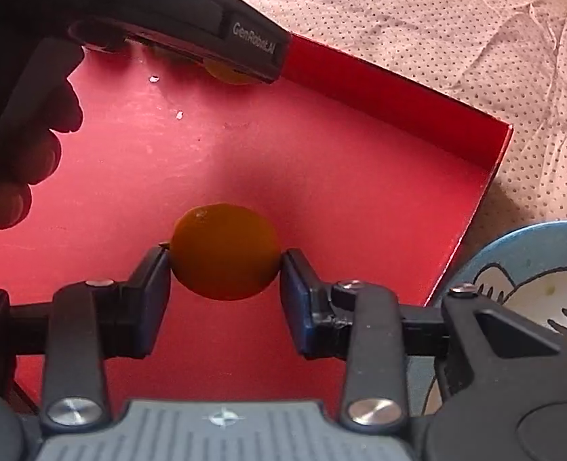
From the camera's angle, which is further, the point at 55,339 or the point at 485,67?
the point at 485,67

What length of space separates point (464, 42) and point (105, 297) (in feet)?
1.112

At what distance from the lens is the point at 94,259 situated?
229 mm

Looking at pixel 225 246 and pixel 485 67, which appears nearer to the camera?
pixel 225 246

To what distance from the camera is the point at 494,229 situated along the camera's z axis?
24.9 centimetres

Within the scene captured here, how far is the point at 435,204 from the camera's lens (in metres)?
0.255

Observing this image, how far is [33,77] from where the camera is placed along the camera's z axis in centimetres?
14.6

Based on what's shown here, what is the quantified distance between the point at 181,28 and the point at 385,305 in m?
0.095

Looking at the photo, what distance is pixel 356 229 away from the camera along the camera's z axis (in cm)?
24.5

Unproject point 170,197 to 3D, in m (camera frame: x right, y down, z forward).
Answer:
(-0.057, -0.016, 0.254)

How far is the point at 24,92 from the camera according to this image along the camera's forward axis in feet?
0.477

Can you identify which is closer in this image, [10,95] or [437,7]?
[10,95]

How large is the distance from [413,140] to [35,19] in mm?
215

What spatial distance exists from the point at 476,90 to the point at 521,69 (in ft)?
0.165

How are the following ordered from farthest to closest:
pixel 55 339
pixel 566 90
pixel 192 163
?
pixel 566 90, pixel 192 163, pixel 55 339

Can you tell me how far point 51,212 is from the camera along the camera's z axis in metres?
0.245

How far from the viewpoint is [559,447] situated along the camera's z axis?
0.053m

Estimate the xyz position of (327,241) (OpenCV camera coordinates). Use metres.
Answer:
(0.021, 0.005, 0.240)

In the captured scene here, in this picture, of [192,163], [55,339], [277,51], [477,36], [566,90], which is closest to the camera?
[55,339]

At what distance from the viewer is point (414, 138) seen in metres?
0.281

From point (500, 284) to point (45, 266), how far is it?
211mm

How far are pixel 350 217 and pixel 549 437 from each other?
0.197 m

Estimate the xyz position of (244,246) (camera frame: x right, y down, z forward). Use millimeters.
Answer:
(-10, 4, 134)
